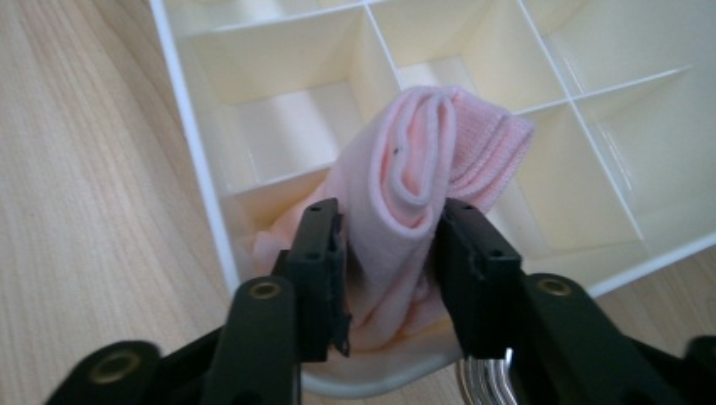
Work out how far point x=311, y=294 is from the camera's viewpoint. Roughly 6.7 centimeters
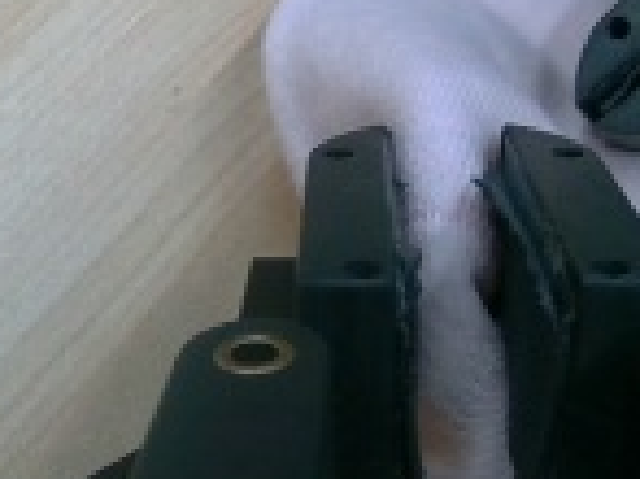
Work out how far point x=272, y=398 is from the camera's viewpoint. Roughly 6.8 centimeters
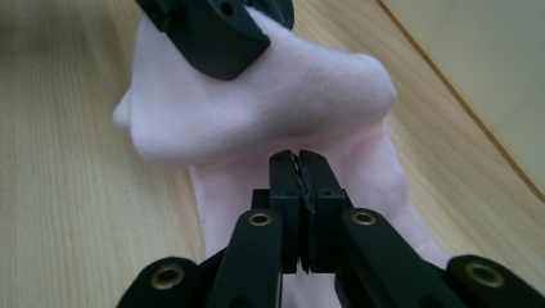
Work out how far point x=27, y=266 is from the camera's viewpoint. Roughly 10.8 centimeters
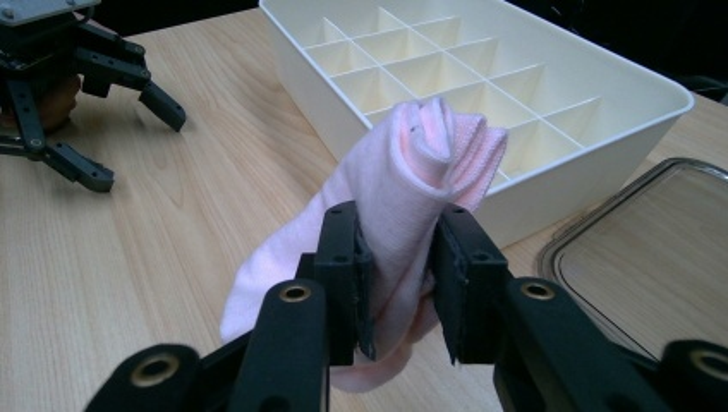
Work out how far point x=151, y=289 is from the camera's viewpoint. Roughly 22.0 centimeters
